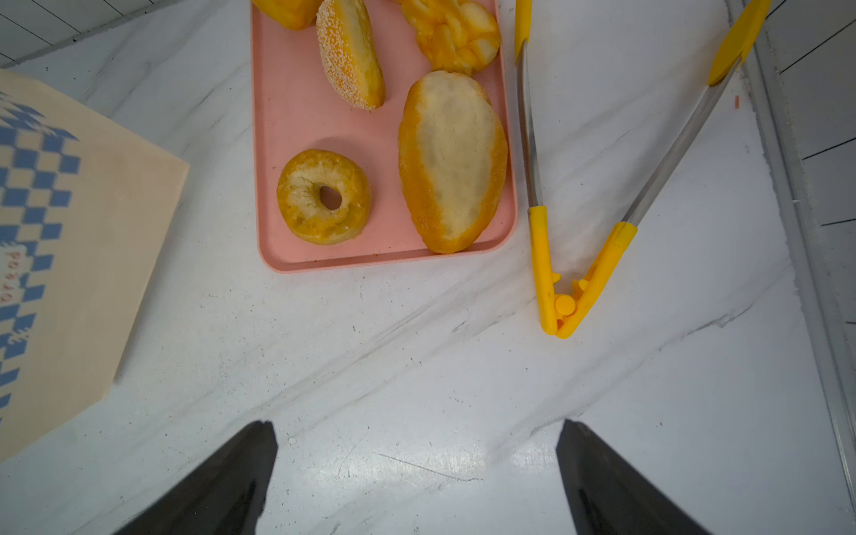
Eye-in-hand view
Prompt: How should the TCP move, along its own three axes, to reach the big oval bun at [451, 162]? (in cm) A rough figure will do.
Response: right by 3 centimetres; up by 5 centimetres; forward by 18 centimetres

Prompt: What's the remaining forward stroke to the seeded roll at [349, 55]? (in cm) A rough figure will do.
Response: 25 centimetres

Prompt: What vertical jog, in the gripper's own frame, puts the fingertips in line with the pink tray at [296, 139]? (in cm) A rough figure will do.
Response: up by 6 centimetres

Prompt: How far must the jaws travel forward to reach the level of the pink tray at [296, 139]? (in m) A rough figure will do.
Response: 0.29 metres

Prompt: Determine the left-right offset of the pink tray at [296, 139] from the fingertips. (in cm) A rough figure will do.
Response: left by 14 centimetres

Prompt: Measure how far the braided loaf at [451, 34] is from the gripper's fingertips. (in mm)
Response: 315 millimetres

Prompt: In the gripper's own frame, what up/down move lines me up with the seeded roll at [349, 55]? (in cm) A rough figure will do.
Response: up by 13 centimetres

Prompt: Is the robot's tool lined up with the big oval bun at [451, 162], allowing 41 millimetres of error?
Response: nope

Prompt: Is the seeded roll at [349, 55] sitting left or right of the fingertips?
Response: left

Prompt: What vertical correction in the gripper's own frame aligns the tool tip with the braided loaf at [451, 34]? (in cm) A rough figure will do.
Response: up by 14 centimetres

